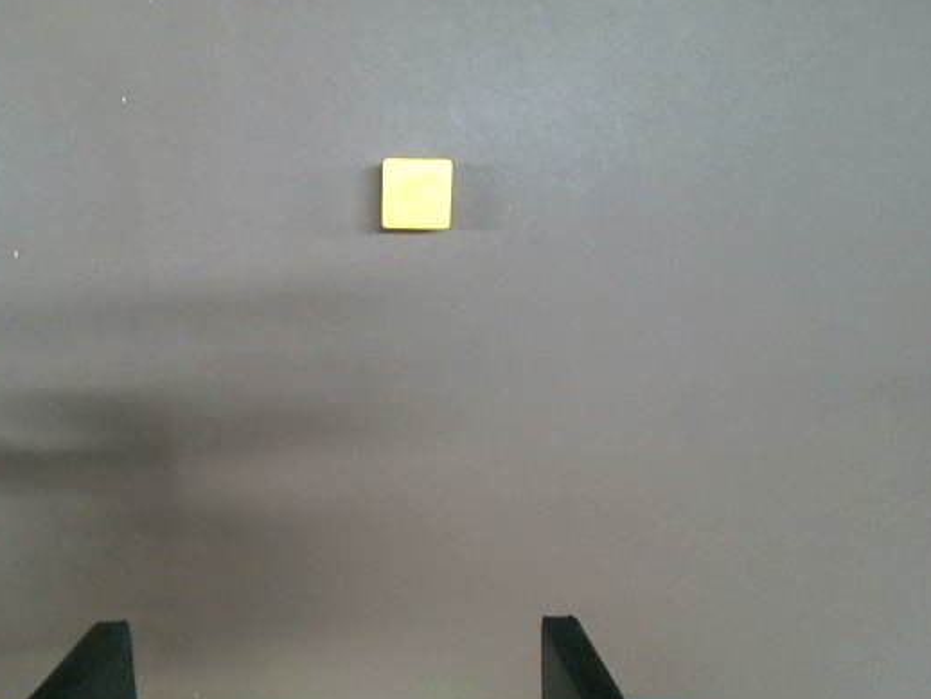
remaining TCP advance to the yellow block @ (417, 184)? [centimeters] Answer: Around 36.7 cm
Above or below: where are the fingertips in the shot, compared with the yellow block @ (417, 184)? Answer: Below
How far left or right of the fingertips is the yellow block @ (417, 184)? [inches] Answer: Right 1.5 in
